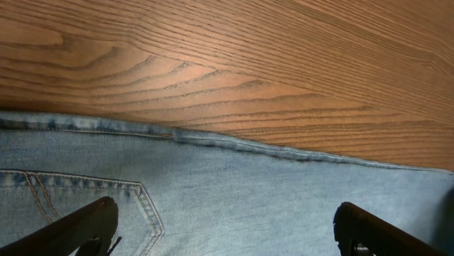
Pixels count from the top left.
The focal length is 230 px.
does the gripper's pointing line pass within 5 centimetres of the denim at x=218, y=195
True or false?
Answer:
false
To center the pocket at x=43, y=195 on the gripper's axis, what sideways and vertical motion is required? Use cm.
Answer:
15.8 centimetres to the left / 6.6 centimetres down
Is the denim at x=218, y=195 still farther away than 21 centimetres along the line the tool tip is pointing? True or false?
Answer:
false
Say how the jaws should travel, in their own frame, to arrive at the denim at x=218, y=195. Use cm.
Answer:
1.1 centimetres to the left / 11.1 centimetres down / 13.2 centimetres forward
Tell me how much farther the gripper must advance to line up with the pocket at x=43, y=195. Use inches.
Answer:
~3.1 inches
